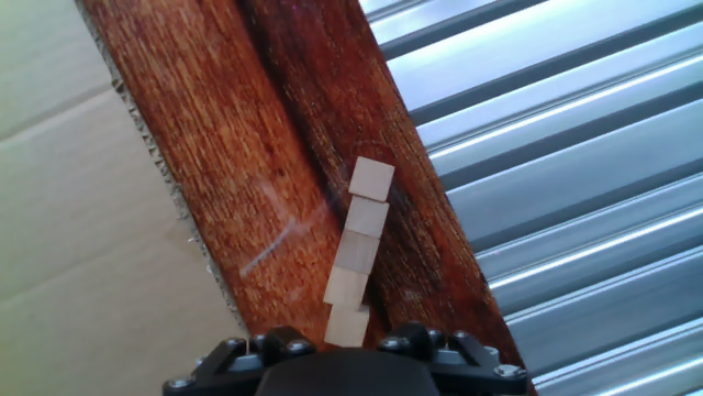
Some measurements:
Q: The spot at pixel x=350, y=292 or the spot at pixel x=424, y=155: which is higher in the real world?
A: the spot at pixel x=350, y=292
